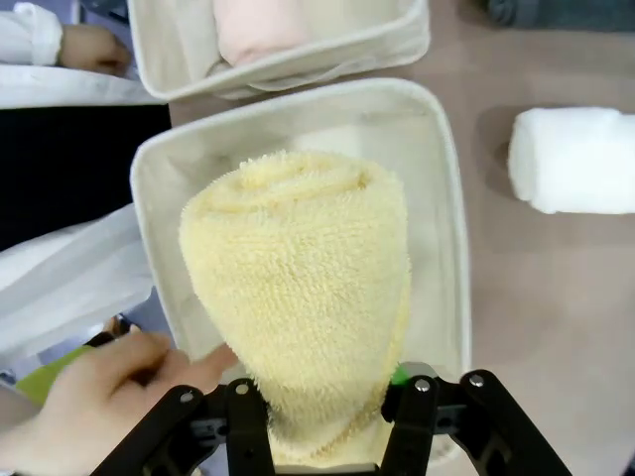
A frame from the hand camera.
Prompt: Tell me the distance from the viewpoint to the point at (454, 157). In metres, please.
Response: 0.18 m

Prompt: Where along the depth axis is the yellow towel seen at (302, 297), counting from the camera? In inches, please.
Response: 4 in

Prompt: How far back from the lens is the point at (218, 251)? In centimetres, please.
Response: 9 cm

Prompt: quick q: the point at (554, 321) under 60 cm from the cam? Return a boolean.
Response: True

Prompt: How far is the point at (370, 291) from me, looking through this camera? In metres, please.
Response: 0.09 m

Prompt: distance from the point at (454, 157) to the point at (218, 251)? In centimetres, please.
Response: 14 cm

